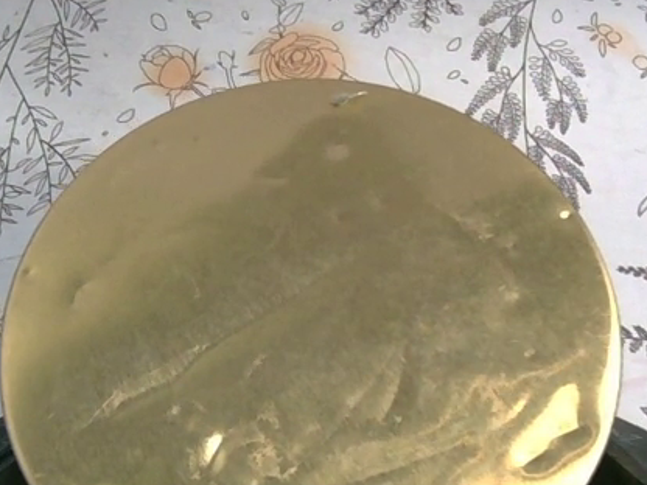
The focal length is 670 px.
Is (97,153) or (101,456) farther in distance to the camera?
(97,153)

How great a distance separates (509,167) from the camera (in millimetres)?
97

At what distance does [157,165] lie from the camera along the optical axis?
0.321 ft

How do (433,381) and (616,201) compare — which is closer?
(433,381)

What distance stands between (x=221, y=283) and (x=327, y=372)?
18mm

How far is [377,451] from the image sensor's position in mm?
75

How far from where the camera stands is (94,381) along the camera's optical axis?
80mm

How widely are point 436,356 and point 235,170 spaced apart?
3.9cm

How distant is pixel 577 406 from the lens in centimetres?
7.8

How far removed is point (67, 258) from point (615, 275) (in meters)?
0.13

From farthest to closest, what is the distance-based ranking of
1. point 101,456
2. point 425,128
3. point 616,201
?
point 616,201
point 425,128
point 101,456

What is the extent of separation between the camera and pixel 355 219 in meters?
0.09

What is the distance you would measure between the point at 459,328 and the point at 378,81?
13.5 centimetres

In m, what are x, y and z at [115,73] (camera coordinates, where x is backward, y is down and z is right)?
(-0.205, -0.050, -0.062)

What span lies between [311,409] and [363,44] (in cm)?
15.8

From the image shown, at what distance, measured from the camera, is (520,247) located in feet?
0.29

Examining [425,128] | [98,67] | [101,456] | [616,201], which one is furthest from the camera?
[98,67]

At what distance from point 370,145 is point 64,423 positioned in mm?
56

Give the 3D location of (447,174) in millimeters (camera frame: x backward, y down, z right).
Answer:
(-96, -9, 18)

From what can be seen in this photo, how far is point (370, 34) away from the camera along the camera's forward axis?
21.5 cm

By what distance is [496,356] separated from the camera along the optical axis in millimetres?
81

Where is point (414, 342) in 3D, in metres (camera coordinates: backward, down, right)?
(-0.082, 0.012, 0.011)

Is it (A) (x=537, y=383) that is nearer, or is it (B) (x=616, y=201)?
(A) (x=537, y=383)
